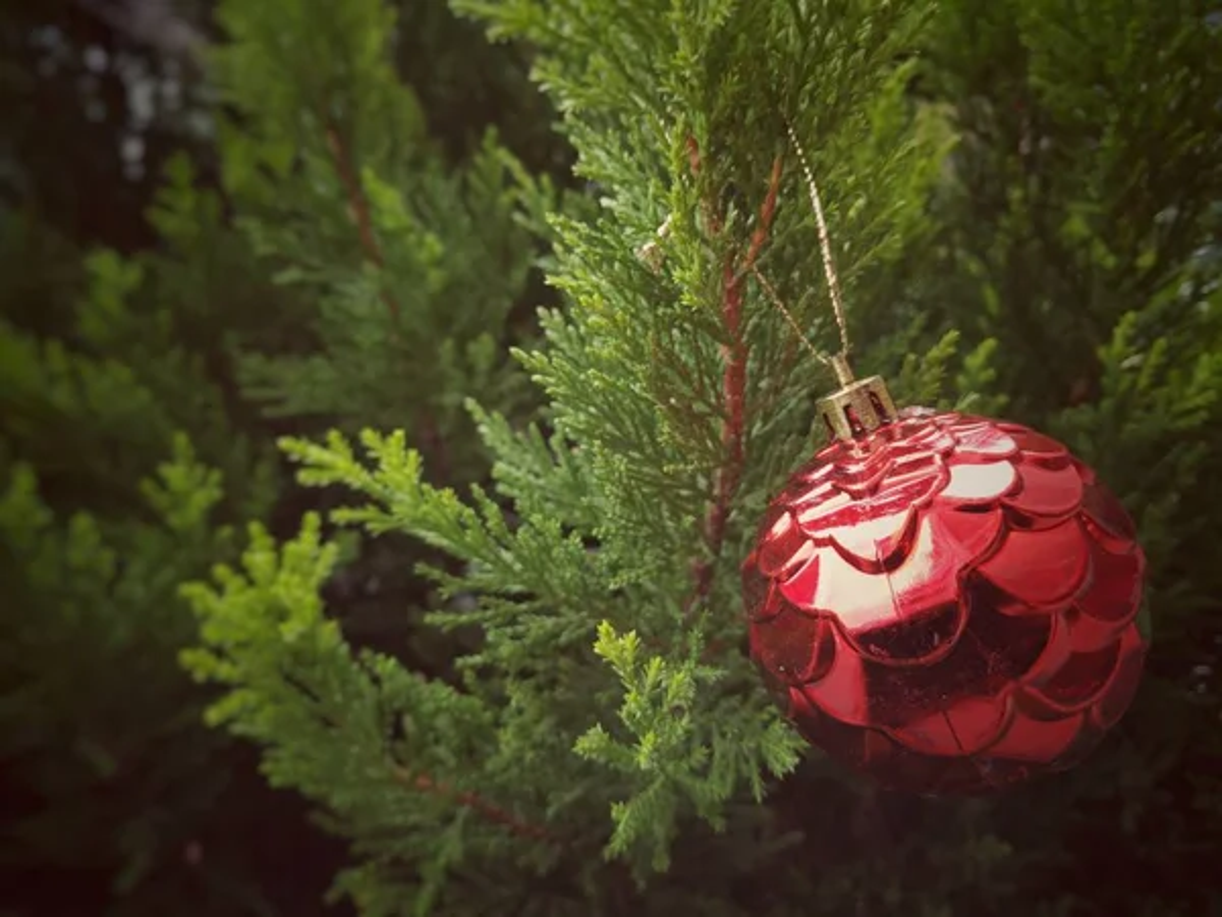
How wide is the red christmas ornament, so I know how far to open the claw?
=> 0.055 meters
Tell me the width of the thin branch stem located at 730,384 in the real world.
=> 0.004 meters
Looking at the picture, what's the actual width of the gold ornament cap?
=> 0.011 meters
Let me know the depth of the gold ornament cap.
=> 0.203 meters
